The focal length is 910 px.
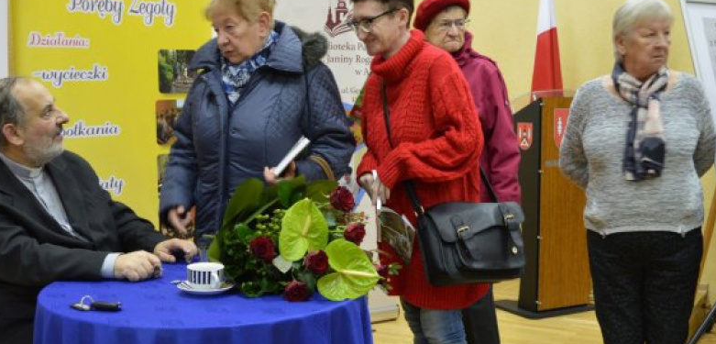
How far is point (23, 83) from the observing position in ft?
8.17

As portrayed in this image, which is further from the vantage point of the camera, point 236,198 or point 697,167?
point 697,167

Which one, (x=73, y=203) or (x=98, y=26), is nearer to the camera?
(x=73, y=203)

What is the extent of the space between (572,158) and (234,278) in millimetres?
1262

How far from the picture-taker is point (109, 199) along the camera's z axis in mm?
2784

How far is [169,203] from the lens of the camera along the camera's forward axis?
9.08 ft

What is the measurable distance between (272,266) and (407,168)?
1.89ft

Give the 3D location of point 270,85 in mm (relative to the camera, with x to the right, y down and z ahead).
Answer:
(-259, -255, 2714)

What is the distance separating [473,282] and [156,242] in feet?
3.06

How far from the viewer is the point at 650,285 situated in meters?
2.70

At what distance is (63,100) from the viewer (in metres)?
3.44

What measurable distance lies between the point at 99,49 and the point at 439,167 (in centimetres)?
167

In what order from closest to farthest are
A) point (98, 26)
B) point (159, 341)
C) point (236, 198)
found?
1. point (159, 341)
2. point (236, 198)
3. point (98, 26)

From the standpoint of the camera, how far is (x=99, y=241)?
2610mm

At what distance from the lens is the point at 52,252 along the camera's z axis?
89.9 inches

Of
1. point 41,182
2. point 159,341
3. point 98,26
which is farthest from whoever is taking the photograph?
point 98,26

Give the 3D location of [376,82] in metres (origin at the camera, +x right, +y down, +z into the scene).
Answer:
(0.05, -0.27, 2.75)

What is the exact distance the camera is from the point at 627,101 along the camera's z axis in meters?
2.66

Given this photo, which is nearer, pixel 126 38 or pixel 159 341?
pixel 159 341

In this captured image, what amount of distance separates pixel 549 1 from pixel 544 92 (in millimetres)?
788

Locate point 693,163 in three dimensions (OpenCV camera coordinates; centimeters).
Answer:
(98, -2, 272)

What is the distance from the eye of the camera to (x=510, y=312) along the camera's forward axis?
5.10 m

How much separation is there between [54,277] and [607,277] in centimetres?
159
